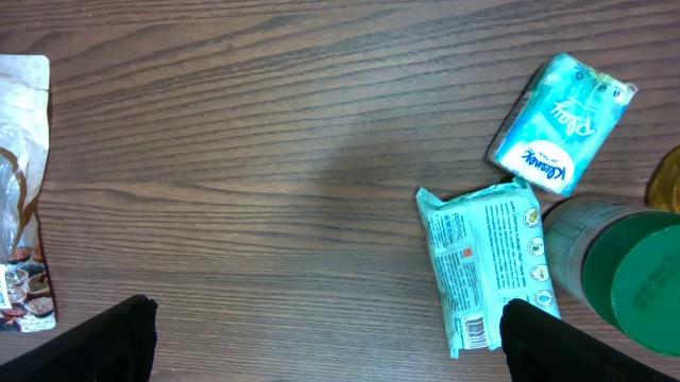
> How distant is the green-lidded can at <612, 242> from the gripper fingertips? Give it in cm. Write numbers in words.
sixteen centimetres
> How distant is the teal wipes pack at <482, 226> from the gripper fingertips? Give it in cm. Write numbers in words.
sixteen centimetres
> How distant is the light-blue tissue packet at <567, 111> from the gripper fingertips? Give it in cm. Write numbers in words.
nineteen centimetres
